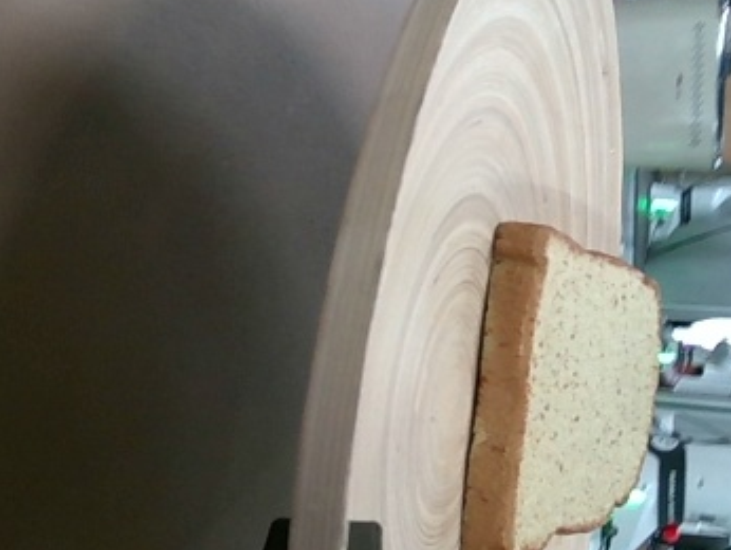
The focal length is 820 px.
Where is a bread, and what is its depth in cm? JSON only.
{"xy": [565, 402], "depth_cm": 25.6}
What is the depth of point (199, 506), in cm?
25.4
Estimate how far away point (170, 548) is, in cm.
24.0
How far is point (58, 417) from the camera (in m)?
0.19
